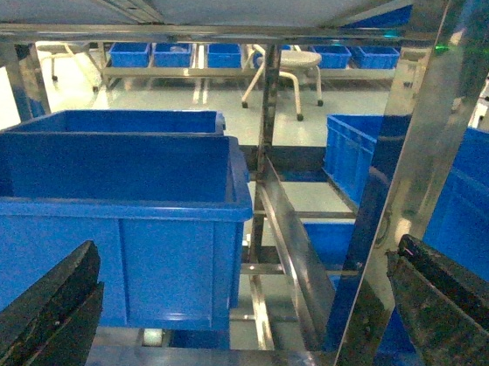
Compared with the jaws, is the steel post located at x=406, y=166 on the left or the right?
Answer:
right
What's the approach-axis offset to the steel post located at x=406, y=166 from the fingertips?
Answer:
13.6 centimeters
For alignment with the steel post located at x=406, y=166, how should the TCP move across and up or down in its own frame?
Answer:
right: 12.2 centimeters / down: 4.9 centimeters
